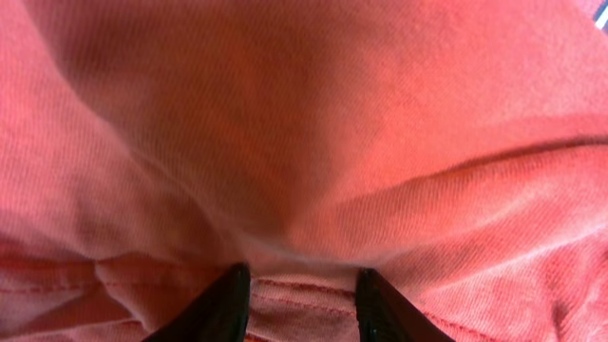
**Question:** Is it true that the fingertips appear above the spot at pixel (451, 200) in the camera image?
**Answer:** No.

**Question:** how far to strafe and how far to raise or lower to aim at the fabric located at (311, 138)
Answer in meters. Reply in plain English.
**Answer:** Roughly 0.002 meters right and 0.046 meters up.

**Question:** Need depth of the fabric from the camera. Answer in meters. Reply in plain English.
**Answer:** Its depth is about 0.077 meters.

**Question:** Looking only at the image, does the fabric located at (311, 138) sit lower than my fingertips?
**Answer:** No.

